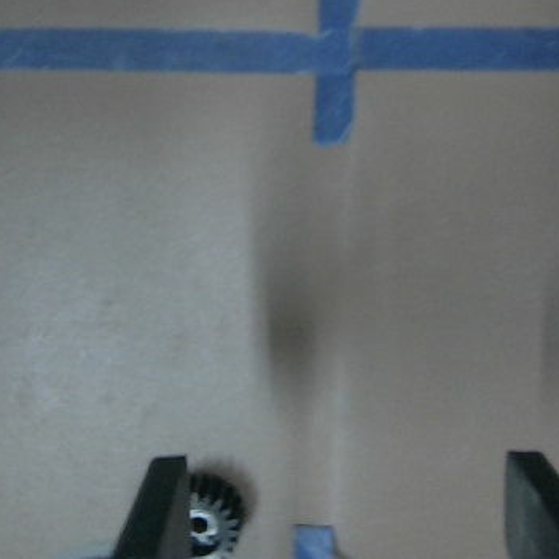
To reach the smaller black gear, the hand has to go left.
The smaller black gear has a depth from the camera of 7.6 inches.
